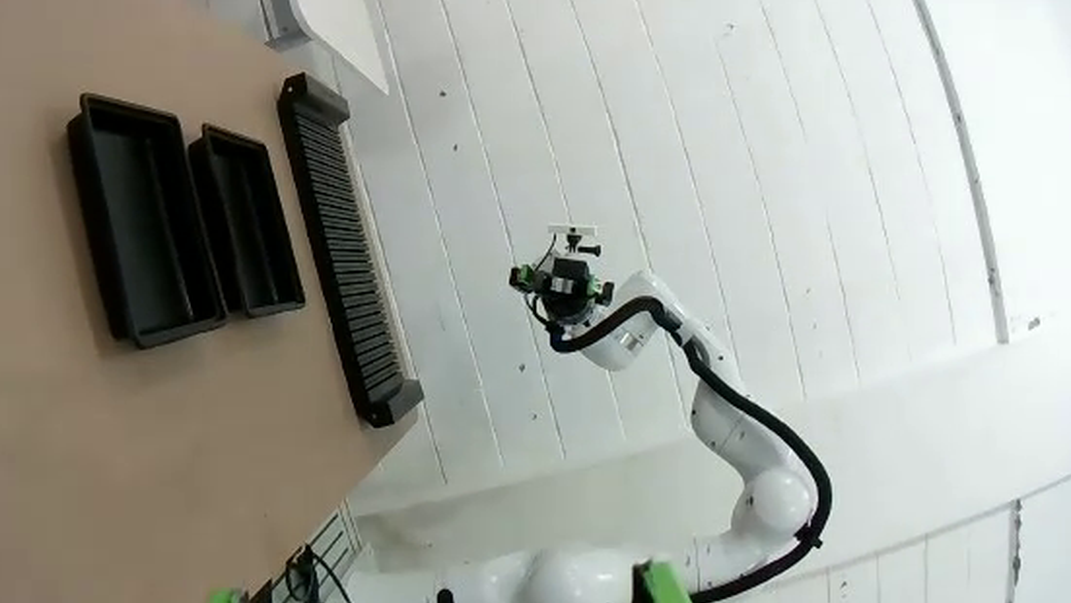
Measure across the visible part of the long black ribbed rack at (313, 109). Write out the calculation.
Real span: about 47.6 cm
Edge pixels: (302, 74), (393, 422)
Span in pixels = sqrt((393 - 302)^2 + (422 - 74)^2) = 360 px
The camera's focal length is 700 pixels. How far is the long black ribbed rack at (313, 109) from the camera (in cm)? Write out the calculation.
Depth = focal length * real span / span in pixels = 700 * 47.6 / 360 = 92.6 cm
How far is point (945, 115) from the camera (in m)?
1.743
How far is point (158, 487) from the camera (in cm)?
46.9
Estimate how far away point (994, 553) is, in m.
1.846
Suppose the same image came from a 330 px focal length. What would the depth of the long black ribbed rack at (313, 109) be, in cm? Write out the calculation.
Depth = focal length * real span / span in pixels = 330 * 47.6 / 360 = 43.6 cm
